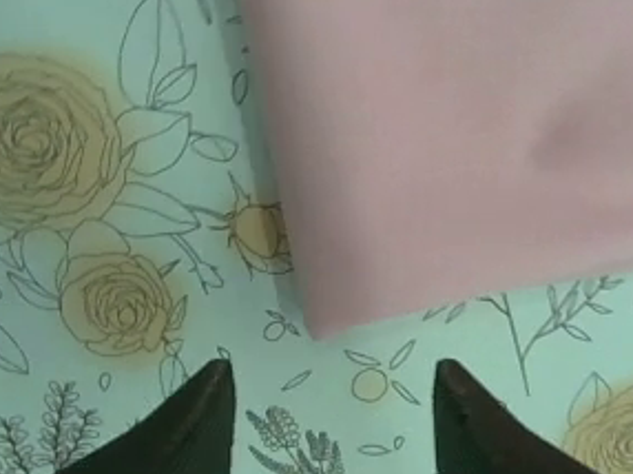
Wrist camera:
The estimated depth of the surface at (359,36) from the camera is 0.190 m.
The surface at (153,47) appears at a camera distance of 0.189 m.
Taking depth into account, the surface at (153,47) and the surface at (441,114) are 0.065 m apart.
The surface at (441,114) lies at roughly 0.197 m from the camera.
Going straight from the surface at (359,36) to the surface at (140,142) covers 0.054 m.
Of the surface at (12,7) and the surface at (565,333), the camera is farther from the surface at (565,333).
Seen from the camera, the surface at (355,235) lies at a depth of 0.202 m.
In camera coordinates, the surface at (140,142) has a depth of 0.195 m.
